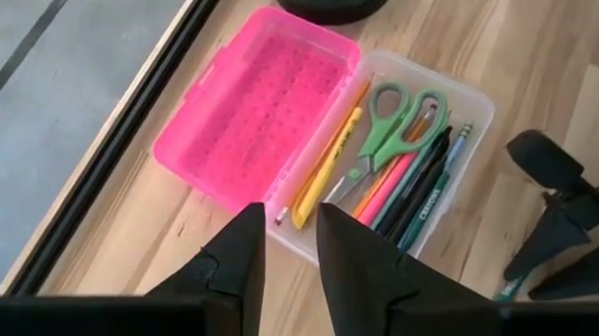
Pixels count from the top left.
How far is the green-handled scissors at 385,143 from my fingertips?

Approximately 287mm.

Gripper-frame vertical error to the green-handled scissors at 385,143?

60mm down.

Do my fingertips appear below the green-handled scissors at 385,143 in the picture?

Yes.

